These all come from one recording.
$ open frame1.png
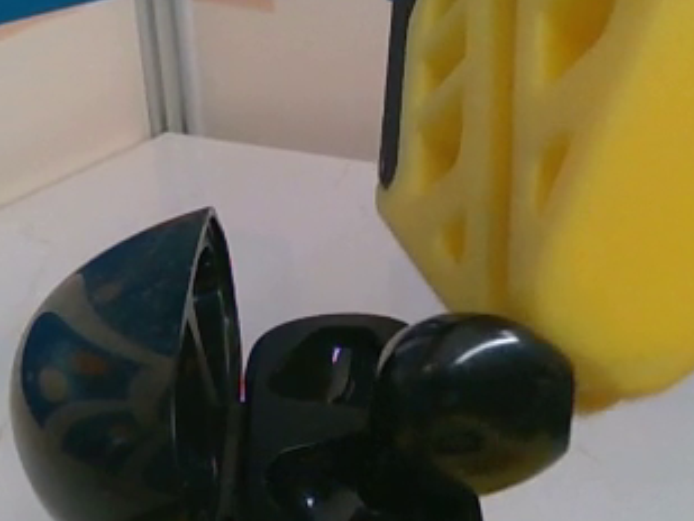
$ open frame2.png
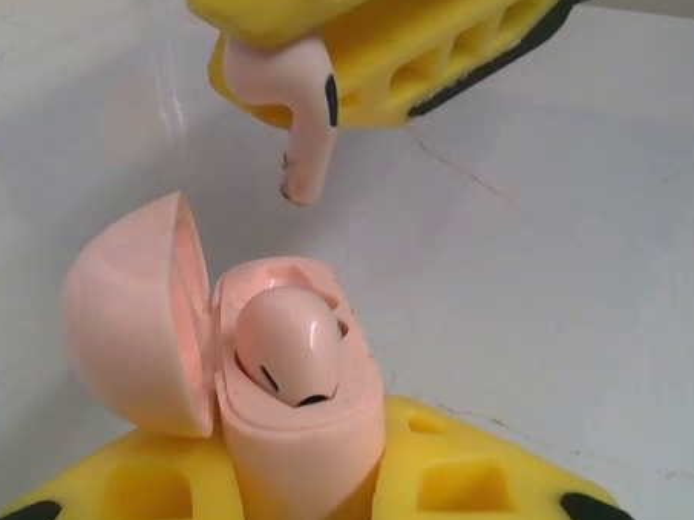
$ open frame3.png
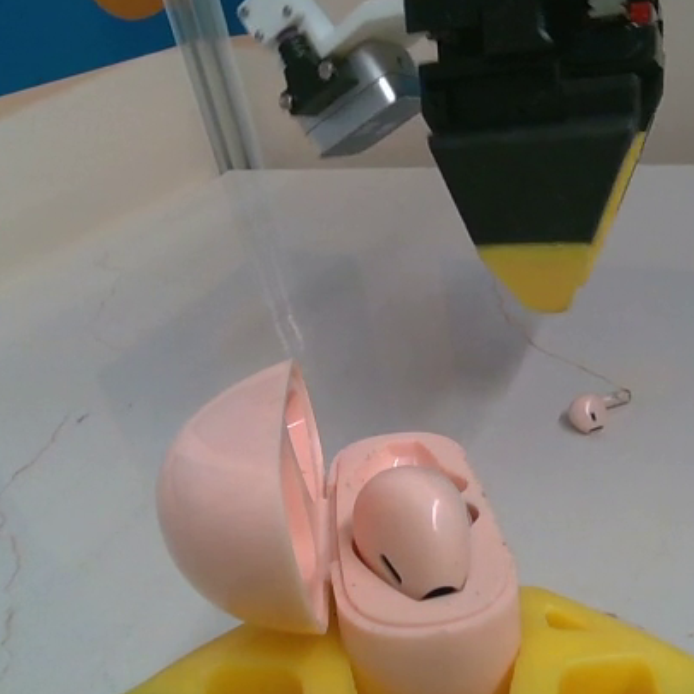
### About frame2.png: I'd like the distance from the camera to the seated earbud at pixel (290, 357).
Approximately 69mm

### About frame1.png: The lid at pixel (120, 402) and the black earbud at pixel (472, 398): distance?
Approximately 31mm

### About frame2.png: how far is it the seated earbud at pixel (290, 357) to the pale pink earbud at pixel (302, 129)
Approximately 31mm

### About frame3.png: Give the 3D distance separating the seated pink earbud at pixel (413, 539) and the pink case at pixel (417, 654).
Approximately 11mm

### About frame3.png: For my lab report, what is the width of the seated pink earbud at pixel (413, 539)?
Approximately 13mm

